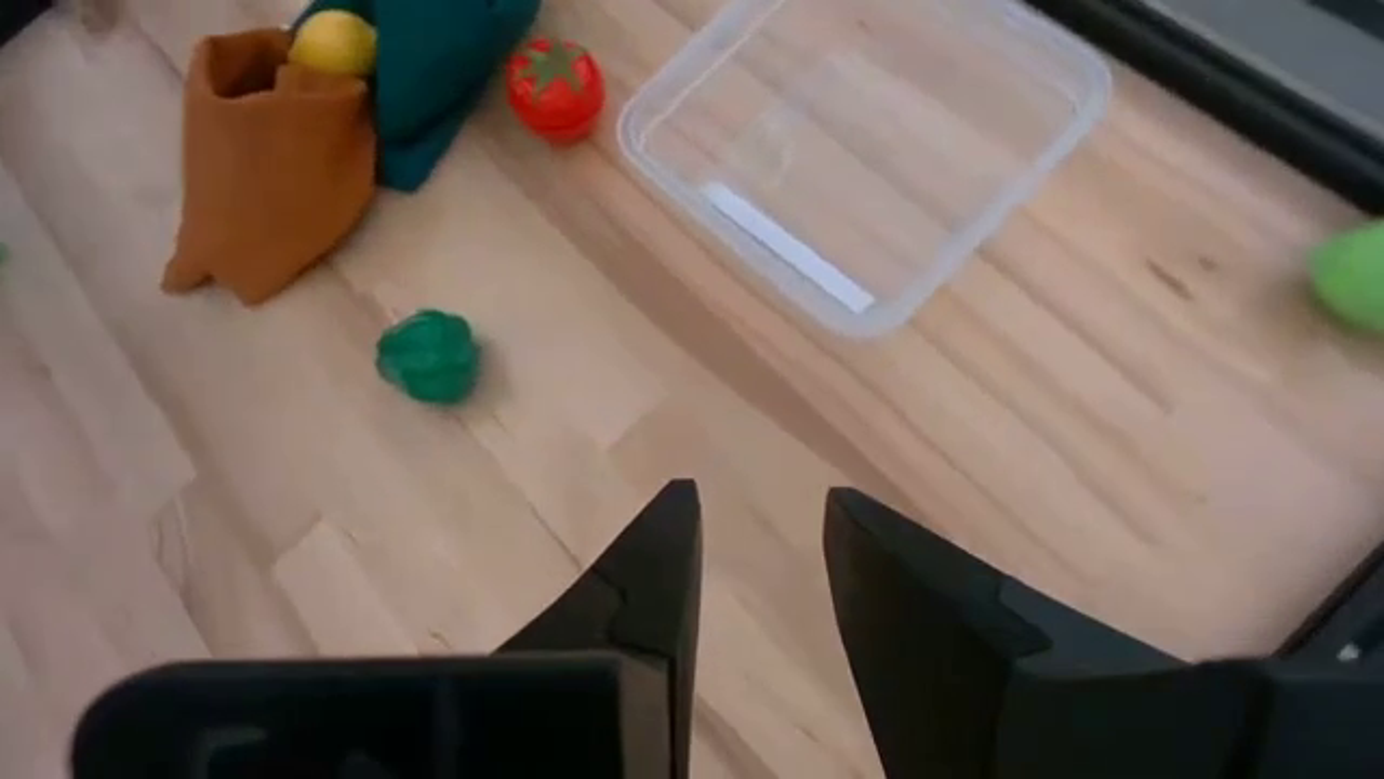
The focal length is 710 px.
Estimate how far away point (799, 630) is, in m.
0.33
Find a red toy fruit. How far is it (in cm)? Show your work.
Pixel: (554, 85)
Edges: (507, 89), (604, 89)
Apparent size = 604 − 507 = 97 px
Actual size ≈ 5.4 cm
Distance = focal length × actual size / apparent size = 710 × 5.4 / 97 = 39.5 cm
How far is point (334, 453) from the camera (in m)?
0.40
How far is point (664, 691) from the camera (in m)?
0.06
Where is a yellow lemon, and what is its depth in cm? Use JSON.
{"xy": [334, 44], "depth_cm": 42.9}
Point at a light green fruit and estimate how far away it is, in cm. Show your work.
Pixel: (1348, 258)
Edges: (1347, 234), (1347, 321)
Apparent size = 321 − 234 = 87 px
Actual size ≈ 3.8 cm
Distance = focal length × actual size / apparent size = 710 × 3.8 / 87 = 31.0 cm
